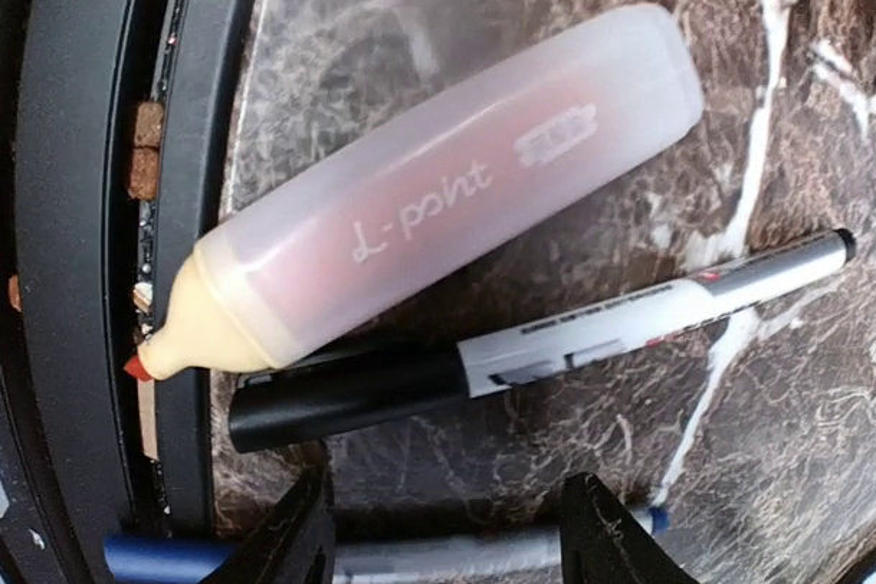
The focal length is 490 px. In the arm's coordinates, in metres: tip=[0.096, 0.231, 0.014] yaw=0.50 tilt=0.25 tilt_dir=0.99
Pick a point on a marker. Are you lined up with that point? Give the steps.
Marker: pixel (353, 391)
Spot straight below the gripper: (443, 483)
Offset right in the picture ≈ -0.017 m
Offset up in the picture ≈ 0.034 m
Picture right, in the arm's axes = (cos(yaw), sin(yaw)) = (cos(0.50), sin(0.50)) = (0.878, 0.479)
Picture up, in the arm's axes = (-sin(yaw), cos(yaw)) = (-0.479, 0.878)
Move = offset right × picture right + offset up × picture up = -0.017 × (0.878, 0.479) + 0.034 × (-0.479, 0.878) = (-0.031, 0.022) m
Target = tip + move = (0.096, 0.231) + (-0.031, 0.022) = (0.065, 0.253) m
Distance to move = √((-0.031)² + 0.022²) = 0.038 m
Lined up (within 0.02 m)? 0.038 ≥ 0.02, so no
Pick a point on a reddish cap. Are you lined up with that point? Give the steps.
Reddish cap: pixel (135, 367)
Spot straight below the gripper: (443, 483)
Offset right in the picture ≈ -0.054 m
Offset up in the picture ≈ 0.040 m
Picture right, in the arm's axes = (cos(yaw), sin(yaw)) = (cos(0.50), sin(0.50)) = (0.878, 0.479)
Picture up, in the arm's axes = (-sin(yaw), cos(yaw)) = (-0.479, 0.878)
Move = offset right × picture right + offset up × picture up = -0.054 × (0.878, 0.479) + 0.040 × (-0.479, 0.878) = (-0.067, 0.009) m
Target = tip + move = (0.096, 0.231) + (-0.067, 0.009) = (0.029, 0.240) m
Distance to move = √((-0.067)² + 0.009²) = 0.068 m
Lined up (within 0.02 m)? 0.068 ≥ 0.02, so no
